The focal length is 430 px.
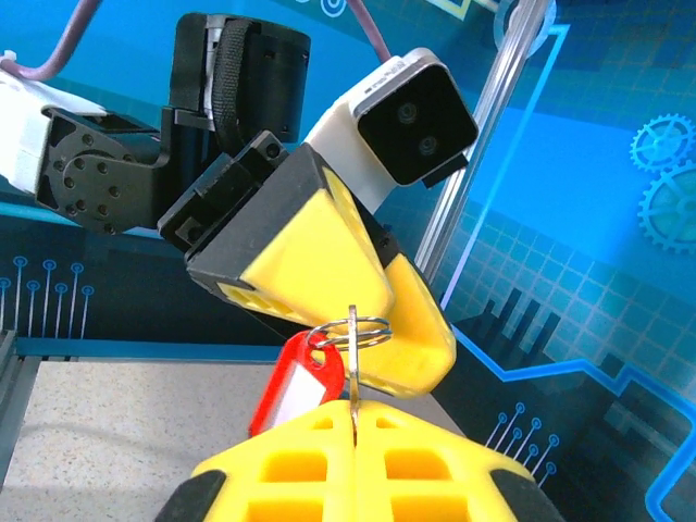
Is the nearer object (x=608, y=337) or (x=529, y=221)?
(x=608, y=337)

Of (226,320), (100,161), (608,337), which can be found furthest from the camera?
(226,320)

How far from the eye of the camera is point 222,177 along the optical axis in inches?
6.38

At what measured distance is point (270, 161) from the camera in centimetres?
17.0

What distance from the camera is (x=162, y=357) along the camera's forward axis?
75.3cm

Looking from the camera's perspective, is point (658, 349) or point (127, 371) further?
point (127, 371)

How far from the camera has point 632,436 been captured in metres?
0.574

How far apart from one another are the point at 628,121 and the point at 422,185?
36.8cm

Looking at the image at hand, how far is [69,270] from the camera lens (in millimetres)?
670

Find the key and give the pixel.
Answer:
[353, 381]

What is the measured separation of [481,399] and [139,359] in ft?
2.033

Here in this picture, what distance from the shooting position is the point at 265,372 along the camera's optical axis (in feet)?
2.607

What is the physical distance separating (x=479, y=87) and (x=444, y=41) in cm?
12.3

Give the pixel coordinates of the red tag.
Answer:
(299, 381)

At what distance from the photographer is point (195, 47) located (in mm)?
220

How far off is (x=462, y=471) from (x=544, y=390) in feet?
2.363

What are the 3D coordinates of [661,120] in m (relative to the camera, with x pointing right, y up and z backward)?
(0.443, 0.206, -0.598)

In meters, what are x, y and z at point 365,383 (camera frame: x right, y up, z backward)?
(0.006, -0.043, -0.155)

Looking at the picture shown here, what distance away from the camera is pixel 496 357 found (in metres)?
0.784
